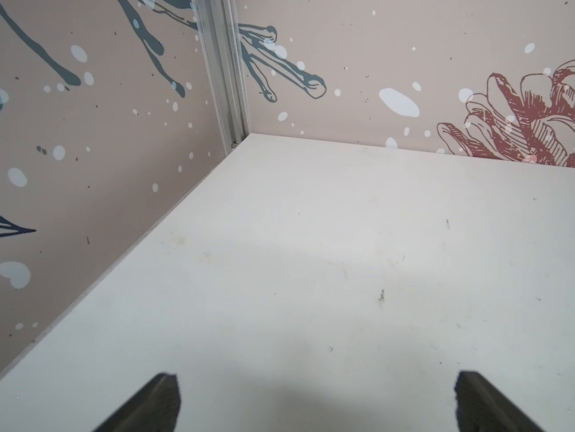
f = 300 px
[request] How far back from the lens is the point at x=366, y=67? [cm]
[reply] 40.6 cm
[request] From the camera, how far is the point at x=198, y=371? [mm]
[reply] 207 mm
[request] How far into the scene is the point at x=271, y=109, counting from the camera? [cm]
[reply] 48.5 cm
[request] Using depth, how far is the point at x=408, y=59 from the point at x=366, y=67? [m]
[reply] 0.056 m
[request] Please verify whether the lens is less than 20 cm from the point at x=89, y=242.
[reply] no
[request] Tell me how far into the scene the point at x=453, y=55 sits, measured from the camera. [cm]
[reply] 36.4 cm
